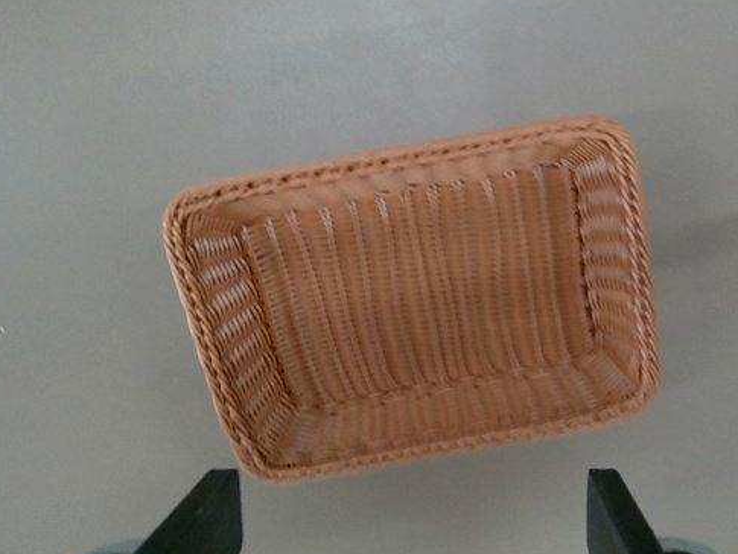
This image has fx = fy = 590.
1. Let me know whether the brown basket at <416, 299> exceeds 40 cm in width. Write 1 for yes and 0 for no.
0
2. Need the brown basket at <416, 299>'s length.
Around 34.1 cm long.
